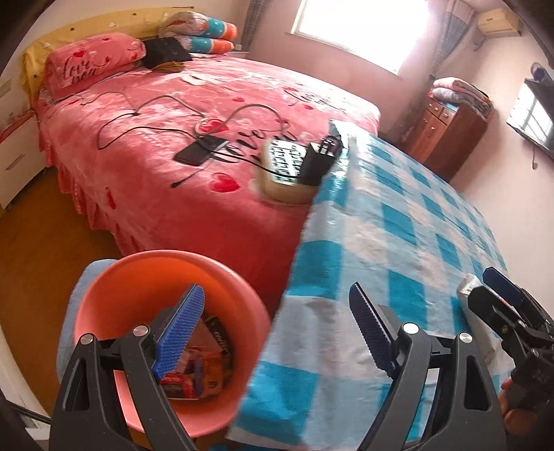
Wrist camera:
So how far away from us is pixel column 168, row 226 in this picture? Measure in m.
0.330 m
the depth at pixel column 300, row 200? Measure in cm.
35.9 cm
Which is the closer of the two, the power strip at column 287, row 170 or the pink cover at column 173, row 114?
The power strip
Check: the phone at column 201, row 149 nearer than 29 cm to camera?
Nope
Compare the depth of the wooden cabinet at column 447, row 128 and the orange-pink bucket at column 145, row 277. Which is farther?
The wooden cabinet
